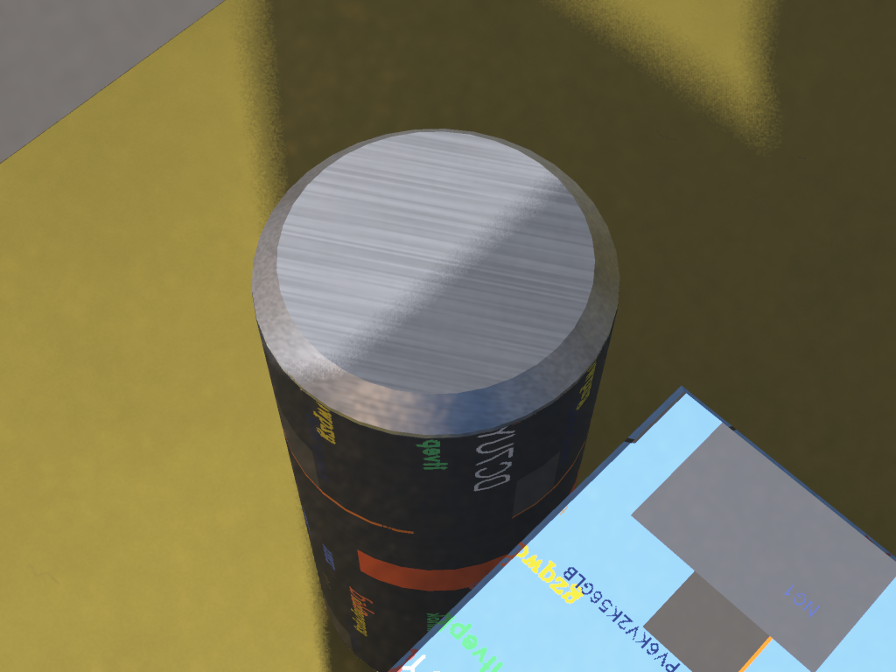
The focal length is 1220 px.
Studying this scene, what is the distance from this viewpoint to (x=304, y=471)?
0.646 feet

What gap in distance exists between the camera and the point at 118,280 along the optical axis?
33.0 centimetres

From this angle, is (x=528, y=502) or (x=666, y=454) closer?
(x=666, y=454)

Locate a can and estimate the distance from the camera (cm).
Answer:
[430, 365], 16.3 cm

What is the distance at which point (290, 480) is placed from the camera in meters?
0.300

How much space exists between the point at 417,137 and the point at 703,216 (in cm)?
17.7

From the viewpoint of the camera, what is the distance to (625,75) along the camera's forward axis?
370 mm

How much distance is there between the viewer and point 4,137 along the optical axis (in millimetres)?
1244

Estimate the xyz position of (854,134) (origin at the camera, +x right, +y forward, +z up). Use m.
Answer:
(0.119, 0.359, 0.059)

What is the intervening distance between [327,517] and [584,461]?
0.112 metres

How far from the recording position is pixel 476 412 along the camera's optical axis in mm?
162

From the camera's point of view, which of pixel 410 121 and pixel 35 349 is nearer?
pixel 35 349

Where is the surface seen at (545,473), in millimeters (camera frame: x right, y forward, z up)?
(15, 188, -21)

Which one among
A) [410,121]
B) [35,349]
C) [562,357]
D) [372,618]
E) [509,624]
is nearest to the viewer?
[509,624]

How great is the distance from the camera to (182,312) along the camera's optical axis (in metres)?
0.325

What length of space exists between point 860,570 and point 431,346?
68mm

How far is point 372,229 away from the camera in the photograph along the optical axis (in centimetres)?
17.5

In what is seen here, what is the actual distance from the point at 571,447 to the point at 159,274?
0.575 feet
